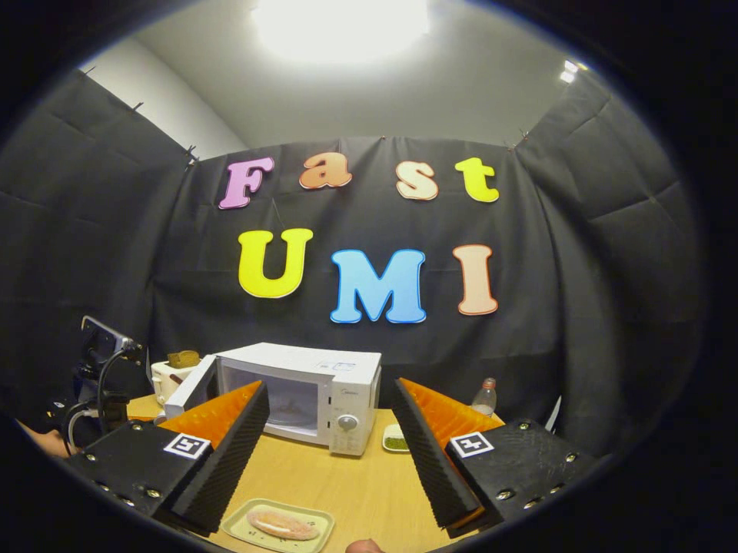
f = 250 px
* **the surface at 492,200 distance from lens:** 93.0 centimeters
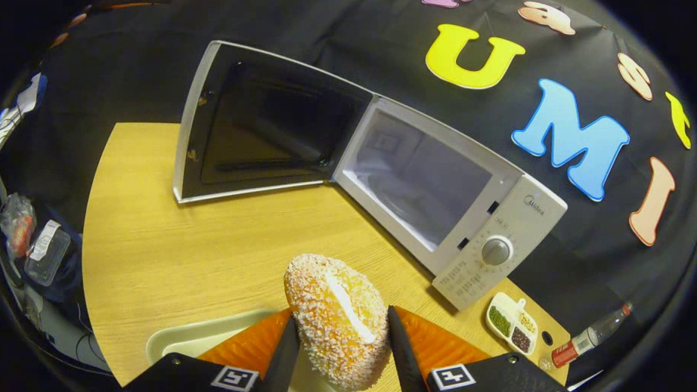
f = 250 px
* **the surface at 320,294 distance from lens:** 11.9 centimeters
